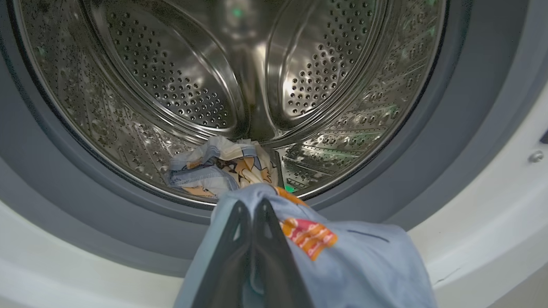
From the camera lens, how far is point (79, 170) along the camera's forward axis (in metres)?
0.18

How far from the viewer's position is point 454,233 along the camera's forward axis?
0.21m

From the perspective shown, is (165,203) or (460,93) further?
(165,203)

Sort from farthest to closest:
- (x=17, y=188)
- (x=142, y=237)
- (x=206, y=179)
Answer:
(x=206, y=179) → (x=142, y=237) → (x=17, y=188)

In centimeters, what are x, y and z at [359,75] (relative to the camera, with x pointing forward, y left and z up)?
(46.7, -15.2, 14.0)

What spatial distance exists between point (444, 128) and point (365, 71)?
319mm

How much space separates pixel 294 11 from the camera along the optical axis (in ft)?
1.33

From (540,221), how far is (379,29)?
1.196 feet

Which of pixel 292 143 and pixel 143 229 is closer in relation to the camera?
pixel 143 229

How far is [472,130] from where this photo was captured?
0.15m

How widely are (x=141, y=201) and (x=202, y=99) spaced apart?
11.61 inches

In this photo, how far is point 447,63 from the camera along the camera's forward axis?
0.562 ft

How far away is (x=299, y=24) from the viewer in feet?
1.36

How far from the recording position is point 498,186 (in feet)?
0.59

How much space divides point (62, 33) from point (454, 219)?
1.596ft

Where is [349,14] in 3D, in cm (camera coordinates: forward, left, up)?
(43.2, -12.6, 23.2)

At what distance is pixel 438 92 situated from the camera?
0.18 meters

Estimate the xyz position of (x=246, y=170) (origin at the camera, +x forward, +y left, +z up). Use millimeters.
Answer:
(361, 40, -24)

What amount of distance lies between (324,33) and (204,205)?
0.35 metres

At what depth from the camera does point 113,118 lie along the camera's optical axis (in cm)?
38.7

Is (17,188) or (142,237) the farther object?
(142,237)

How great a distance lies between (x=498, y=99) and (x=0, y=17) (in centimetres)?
27.3

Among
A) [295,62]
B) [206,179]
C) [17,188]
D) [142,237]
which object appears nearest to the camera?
[17,188]
